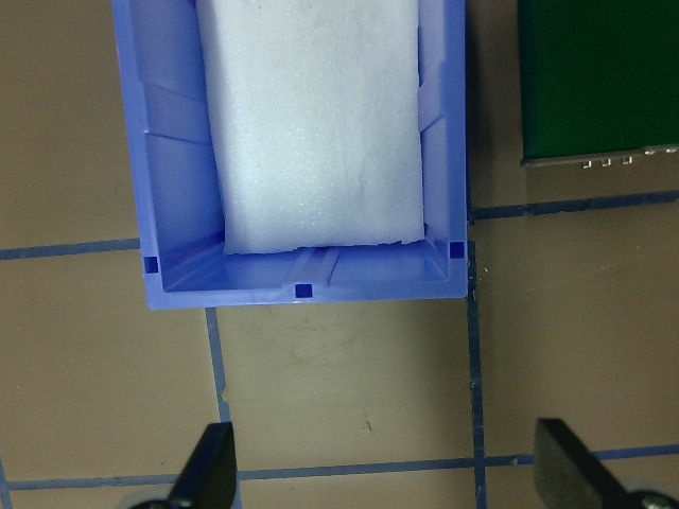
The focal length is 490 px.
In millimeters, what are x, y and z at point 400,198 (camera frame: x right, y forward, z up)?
(47, 399, 47)

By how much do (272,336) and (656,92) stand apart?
0.360m

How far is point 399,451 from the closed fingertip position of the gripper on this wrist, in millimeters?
342

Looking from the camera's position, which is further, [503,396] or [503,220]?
[503,396]

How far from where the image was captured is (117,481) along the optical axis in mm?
493

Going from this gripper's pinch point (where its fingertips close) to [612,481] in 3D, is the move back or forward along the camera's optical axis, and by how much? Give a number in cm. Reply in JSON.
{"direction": "back", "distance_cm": 4.9}

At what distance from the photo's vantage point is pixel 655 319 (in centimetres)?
44.0

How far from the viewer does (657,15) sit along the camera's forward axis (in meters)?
0.332

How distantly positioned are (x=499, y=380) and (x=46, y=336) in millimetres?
430

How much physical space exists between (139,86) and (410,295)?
206 mm

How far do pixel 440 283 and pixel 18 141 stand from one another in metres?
0.393

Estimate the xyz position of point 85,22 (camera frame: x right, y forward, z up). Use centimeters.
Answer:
(-21.9, 41.7, 19.9)

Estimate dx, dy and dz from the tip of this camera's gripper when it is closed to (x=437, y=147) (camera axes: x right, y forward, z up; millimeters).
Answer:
(49, 158, 128)

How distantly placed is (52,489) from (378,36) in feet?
1.746

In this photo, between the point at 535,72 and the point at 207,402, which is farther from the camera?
the point at 207,402

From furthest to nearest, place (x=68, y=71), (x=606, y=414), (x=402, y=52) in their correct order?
(x=606, y=414) → (x=68, y=71) → (x=402, y=52)

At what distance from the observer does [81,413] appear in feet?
1.580

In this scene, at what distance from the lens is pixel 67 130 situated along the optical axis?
0.434 meters

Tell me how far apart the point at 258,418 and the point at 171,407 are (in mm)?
85

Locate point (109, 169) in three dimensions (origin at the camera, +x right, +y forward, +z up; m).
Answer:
(-0.207, 0.438, 0.078)

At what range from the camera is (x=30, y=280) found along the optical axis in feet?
1.508

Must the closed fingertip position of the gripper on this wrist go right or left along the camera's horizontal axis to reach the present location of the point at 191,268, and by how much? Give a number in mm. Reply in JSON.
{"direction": "left", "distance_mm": 120}

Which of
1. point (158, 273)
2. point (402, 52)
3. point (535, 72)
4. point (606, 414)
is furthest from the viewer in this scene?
point (606, 414)

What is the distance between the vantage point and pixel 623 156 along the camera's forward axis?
1.141 feet

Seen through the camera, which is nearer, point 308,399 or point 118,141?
point 118,141

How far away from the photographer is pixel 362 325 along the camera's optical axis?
1.486 ft

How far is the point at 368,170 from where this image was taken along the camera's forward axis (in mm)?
396
